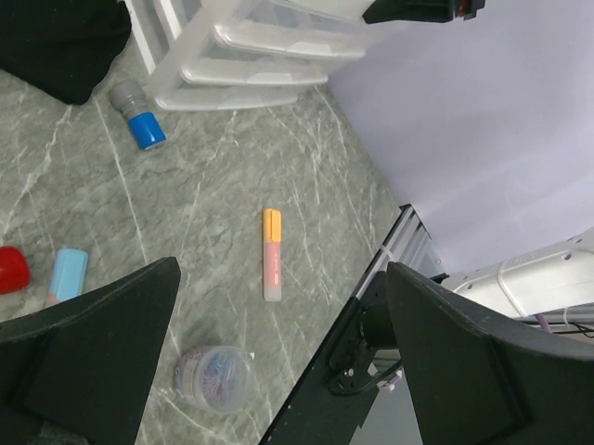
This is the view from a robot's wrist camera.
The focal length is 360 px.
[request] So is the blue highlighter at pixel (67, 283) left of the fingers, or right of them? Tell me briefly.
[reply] Left for the blue highlighter at pixel (67, 283).
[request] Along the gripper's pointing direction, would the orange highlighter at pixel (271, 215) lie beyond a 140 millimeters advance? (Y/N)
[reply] Y.
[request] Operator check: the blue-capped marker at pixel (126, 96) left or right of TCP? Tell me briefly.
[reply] Left, judging by the image.
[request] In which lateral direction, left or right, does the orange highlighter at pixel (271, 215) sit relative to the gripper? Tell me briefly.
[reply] Left, I think.
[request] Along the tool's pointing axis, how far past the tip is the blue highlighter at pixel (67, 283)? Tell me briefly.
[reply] About 67 millimeters.
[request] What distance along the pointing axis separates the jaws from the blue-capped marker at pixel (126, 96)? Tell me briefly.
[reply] 244 millimeters or so.
